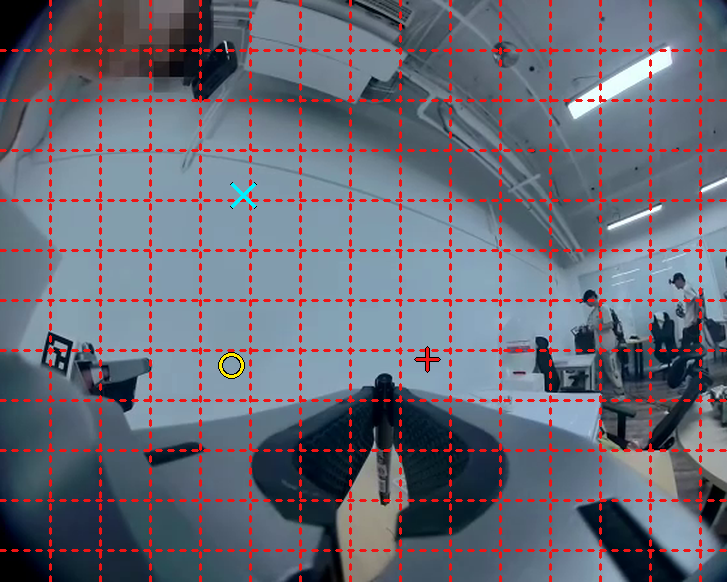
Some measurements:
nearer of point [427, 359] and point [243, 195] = point [243, 195]
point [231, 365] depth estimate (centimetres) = 70
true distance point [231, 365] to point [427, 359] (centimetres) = 101
